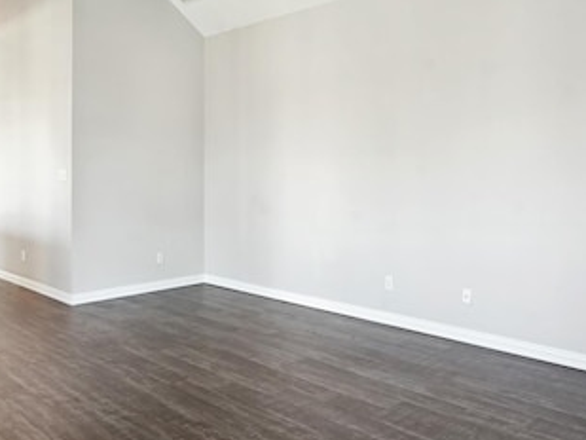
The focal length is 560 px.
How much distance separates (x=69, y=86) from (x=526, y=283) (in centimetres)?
441

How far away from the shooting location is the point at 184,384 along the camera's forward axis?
12.0 ft

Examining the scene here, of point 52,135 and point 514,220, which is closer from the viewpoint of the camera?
point 514,220

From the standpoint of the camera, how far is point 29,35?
590cm

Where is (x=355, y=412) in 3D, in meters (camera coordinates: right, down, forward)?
(0.33, 1.08, 3.38)

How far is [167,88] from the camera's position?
6.21 m

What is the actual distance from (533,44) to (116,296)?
4431mm

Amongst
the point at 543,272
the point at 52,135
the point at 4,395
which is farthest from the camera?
the point at 52,135

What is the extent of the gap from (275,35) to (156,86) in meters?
1.44

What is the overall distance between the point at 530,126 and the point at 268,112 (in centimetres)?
264

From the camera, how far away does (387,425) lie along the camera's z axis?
324cm

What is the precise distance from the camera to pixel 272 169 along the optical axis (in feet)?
19.8

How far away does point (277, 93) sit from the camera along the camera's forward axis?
591 centimetres

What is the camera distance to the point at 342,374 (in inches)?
157

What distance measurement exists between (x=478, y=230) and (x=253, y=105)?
274 centimetres

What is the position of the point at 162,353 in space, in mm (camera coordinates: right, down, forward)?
(-995, 991, 4208)

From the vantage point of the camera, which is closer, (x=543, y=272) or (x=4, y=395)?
(x=4, y=395)

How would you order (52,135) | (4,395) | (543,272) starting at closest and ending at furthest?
(4,395)
(543,272)
(52,135)

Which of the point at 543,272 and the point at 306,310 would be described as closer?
the point at 543,272

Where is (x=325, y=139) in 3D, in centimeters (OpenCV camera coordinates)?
(29, -80, 558)

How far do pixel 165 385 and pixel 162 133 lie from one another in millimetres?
3357

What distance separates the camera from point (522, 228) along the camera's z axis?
4445 millimetres

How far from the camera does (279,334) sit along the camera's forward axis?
15.9 feet
